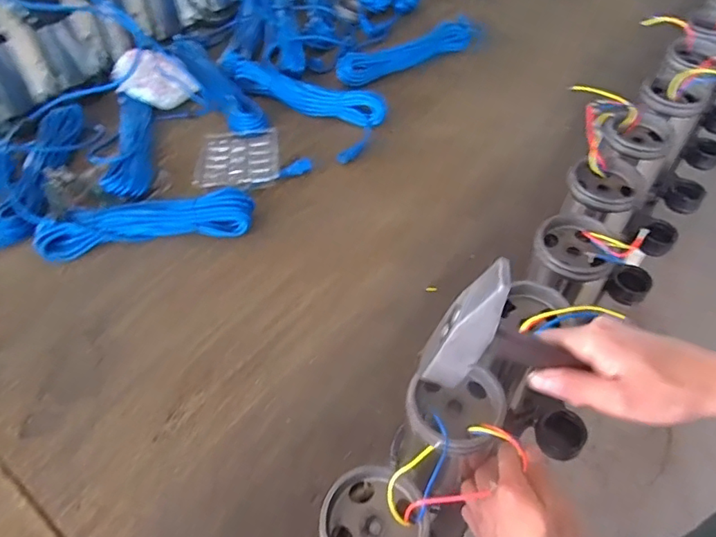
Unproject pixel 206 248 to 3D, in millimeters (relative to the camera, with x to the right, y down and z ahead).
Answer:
(-261, -34, 879)

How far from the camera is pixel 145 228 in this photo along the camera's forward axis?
2.811 feet

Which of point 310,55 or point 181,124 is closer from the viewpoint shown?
point 181,124

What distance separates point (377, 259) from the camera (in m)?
0.88

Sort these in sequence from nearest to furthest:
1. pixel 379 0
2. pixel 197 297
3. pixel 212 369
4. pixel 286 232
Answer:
pixel 212 369 < pixel 197 297 < pixel 286 232 < pixel 379 0

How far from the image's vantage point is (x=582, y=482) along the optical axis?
1303 millimetres

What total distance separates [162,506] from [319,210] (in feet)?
1.76

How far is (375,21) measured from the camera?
4.371 ft

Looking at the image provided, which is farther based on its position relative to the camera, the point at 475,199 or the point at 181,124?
the point at 181,124

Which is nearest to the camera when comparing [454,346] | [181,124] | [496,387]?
[454,346]

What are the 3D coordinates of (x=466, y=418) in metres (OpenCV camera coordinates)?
(0.102, 0.141, 0.479)

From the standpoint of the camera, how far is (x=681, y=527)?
47.38 inches

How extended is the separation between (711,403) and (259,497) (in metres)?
0.48

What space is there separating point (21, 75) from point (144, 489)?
2.895 ft

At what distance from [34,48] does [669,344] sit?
1209mm

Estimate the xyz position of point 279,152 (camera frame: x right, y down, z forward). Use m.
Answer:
(-0.155, -0.228, 1.004)

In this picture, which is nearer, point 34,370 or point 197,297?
point 34,370

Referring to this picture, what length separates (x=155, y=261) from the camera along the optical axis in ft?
2.79

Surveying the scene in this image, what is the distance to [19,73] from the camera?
1024mm

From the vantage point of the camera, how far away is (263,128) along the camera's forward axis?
102.5 cm

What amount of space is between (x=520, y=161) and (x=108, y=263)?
0.75 meters

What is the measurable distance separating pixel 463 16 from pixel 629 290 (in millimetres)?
856

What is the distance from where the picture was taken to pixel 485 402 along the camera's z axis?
1.609 ft
